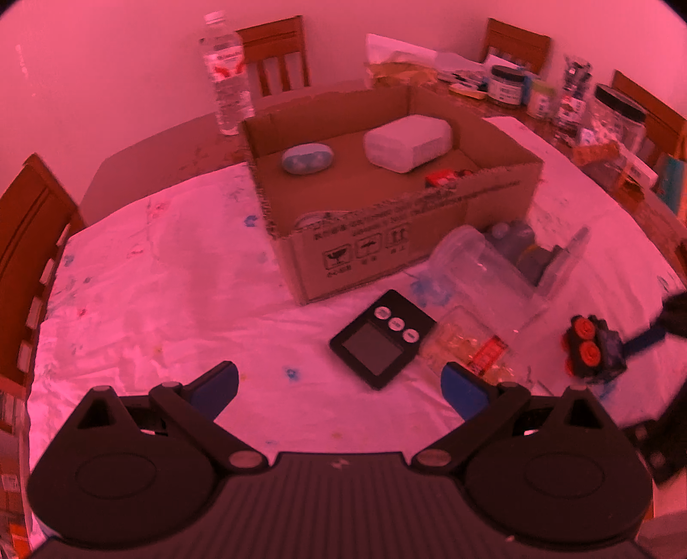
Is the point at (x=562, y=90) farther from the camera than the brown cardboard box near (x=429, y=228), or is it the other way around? the point at (x=562, y=90)
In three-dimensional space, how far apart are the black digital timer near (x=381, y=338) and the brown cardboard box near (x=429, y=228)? ~0.092 m
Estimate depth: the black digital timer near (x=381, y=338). ~0.223 m
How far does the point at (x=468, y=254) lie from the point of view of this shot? ~0.217 m
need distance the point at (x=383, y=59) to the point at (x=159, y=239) ~0.494 m
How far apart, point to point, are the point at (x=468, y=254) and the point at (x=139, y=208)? ~0.398 m
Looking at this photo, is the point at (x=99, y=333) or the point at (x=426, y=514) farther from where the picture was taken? the point at (x=99, y=333)
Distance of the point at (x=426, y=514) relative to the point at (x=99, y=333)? ~0.321 m
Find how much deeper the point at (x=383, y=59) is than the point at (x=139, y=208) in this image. ~0.118 m
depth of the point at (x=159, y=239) ~0.317 m
